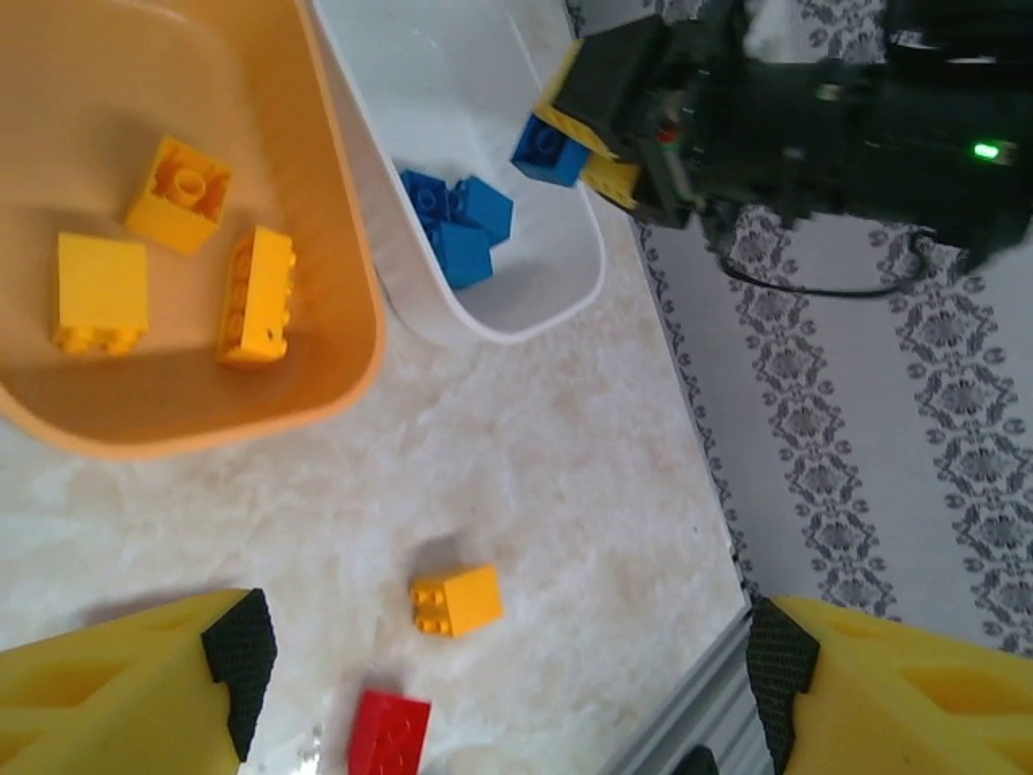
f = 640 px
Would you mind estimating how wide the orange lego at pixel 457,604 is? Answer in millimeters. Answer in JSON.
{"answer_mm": 33}
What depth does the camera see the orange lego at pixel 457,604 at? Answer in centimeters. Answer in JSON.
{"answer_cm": 35.1}
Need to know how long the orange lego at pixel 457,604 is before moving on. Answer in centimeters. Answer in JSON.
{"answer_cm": 4.9}
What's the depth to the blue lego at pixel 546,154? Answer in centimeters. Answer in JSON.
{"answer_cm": 31.8}
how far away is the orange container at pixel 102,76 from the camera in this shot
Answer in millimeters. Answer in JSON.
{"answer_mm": 302}
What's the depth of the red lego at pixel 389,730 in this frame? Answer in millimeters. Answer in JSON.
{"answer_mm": 320}
